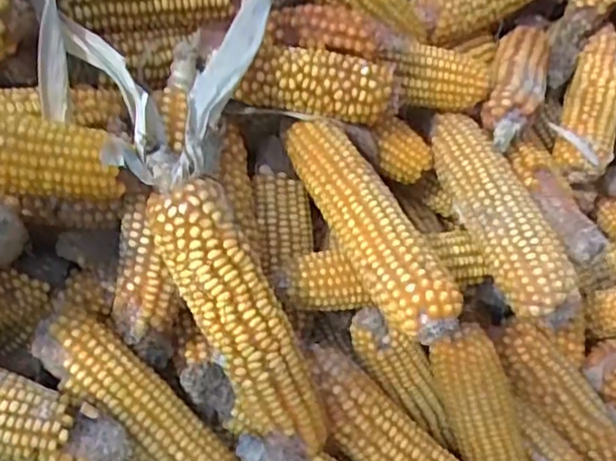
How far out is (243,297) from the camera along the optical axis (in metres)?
0.373

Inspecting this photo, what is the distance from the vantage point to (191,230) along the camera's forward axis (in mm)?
363

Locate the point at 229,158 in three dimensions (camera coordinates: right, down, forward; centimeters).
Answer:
(-5.4, -5.0, 44.8)

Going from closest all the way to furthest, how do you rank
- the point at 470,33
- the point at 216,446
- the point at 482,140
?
the point at 216,446, the point at 482,140, the point at 470,33

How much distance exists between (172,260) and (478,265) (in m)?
0.232

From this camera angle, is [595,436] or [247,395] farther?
[595,436]

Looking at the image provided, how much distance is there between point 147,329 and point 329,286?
0.121 meters

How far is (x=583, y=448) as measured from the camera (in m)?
0.522

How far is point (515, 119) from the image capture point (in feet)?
1.601

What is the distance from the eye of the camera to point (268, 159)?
0.488 m

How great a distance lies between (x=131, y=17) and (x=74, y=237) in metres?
0.149

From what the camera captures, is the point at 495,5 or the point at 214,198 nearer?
the point at 214,198

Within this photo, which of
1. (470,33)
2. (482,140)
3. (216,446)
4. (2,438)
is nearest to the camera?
(2,438)

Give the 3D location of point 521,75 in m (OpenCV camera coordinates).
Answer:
(0.161, -0.117, 0.487)

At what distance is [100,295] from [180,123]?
13.0 cm

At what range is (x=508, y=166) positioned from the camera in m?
0.478

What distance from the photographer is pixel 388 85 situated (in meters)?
0.440

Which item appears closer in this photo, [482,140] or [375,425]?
[375,425]

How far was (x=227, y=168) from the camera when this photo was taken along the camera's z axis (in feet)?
1.466

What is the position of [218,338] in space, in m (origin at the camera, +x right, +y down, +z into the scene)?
(-0.052, 0.063, 0.378)

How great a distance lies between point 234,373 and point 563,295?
8.58 inches

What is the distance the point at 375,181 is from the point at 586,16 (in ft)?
0.982

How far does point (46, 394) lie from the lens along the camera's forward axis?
0.370m
